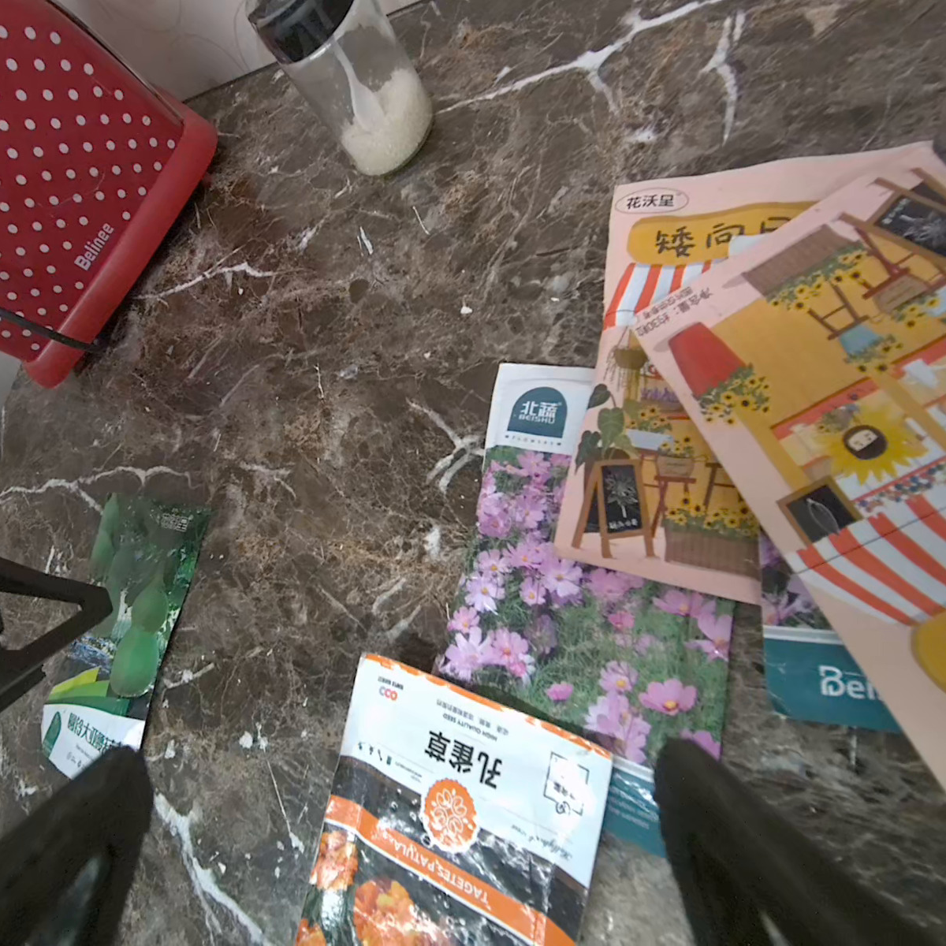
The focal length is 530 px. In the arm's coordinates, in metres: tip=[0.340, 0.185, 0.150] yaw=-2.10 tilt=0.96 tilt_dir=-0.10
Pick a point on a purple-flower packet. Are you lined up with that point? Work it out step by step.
Purple-flower packet: pixel (586, 623)
Going straight down, the gripper lands at: (578, 735)
Error right in the image ≈ 0.006 m
Error up in the image ≈ 0.039 m
Image right, in the arm's axes = (cos(yaw), sin(yaw)) = (cos(-2.10), sin(-2.10)) = (-0.505, -0.863)
Image up, in the arm's axes = (-sin(yaw), cos(yaw)) = (0.863, -0.505)
Move = error right × image right + error up × image up = 0.006 × (-0.505, -0.863) + 0.039 × (0.863, -0.505) = (0.031, -0.025) m
Target = tip + move = (0.340, 0.185) + (0.031, -0.025) = (0.371, 0.160) m
Length of the move = √(0.031² + (-0.025)²) = 0.040 m
Lined up (within 0.02 m)? 0.040 ≥ 0.02, so no
